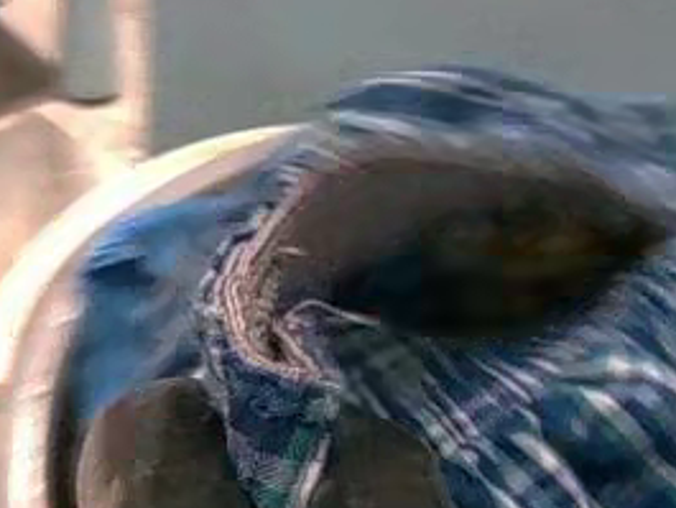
the surface at (605, 496) vs the surface at (256, 141) nearer camera: The surface at (605, 496).
the surface at (442, 407) vs the surface at (93, 297) nearer camera: The surface at (442, 407).
the surface at (656, 391) vs the surface at (93, 259) nearer camera: The surface at (656, 391).
spatial distance the surface at (256, 141) to the surface at (93, 297): 12.1 centimeters.
the surface at (149, 200) / the surface at (605, 496) distance: 23.7 centimeters.
3D distance between the surface at (93, 259) and the surface at (656, 391): 18.5 centimeters.
the surface at (149, 200) z-depth: 36.4 centimeters.
